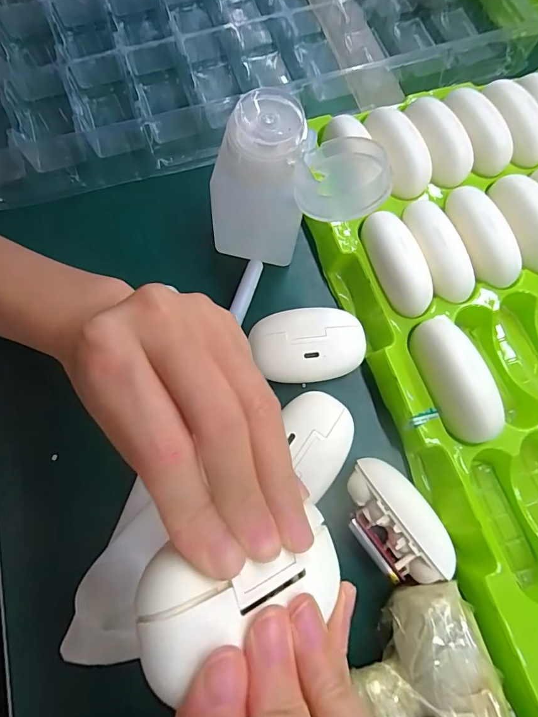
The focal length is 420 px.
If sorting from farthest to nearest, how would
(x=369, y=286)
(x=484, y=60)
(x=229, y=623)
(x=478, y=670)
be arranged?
(x=484, y=60)
(x=369, y=286)
(x=478, y=670)
(x=229, y=623)

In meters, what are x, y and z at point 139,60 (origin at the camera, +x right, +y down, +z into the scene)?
(-0.102, -0.236, 0.297)

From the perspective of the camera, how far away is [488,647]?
223 mm

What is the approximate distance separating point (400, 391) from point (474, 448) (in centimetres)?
4.8

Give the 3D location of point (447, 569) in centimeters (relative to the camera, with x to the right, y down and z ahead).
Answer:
(8.8, 10.1, 23.0)

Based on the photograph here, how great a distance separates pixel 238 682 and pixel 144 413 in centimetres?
6.8

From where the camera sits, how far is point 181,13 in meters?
0.326

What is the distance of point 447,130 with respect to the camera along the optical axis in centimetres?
26.1

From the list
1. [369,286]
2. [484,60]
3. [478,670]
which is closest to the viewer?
[478,670]

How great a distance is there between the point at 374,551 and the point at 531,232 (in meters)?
0.211

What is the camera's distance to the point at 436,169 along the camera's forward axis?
269 mm

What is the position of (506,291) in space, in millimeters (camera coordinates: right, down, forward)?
(145, -45, 259)

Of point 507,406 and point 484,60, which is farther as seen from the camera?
point 484,60

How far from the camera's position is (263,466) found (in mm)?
133

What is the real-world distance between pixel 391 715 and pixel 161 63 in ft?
1.392

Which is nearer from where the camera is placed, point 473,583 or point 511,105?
point 473,583

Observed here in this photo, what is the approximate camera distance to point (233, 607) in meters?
0.125

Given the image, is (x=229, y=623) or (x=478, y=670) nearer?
(x=229, y=623)

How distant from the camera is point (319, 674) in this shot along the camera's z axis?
0.125m

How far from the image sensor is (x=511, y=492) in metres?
0.241

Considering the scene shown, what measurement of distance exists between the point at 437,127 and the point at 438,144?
0.013 metres

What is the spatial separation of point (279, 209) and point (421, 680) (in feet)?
0.751

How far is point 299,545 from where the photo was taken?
14.0 centimetres
